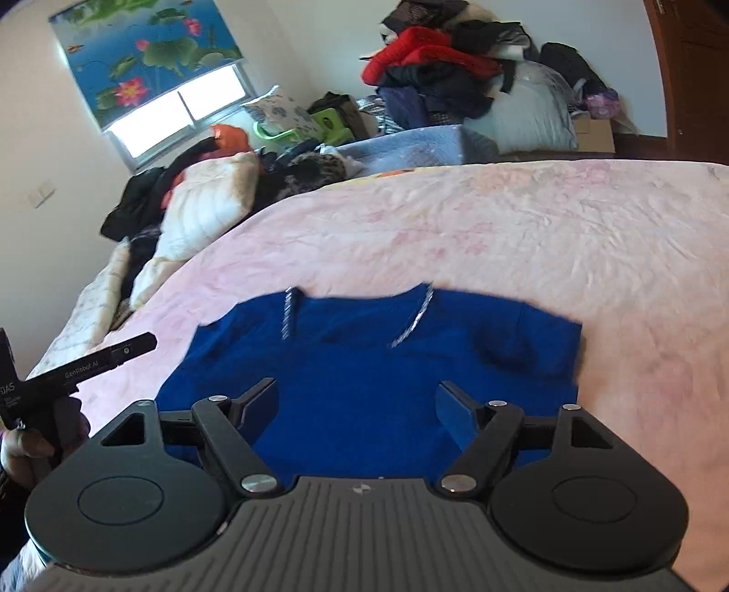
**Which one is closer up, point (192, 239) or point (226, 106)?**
Point (192, 239).

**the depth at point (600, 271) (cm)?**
25.1 cm.

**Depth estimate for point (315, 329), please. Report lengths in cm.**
35.6 cm.

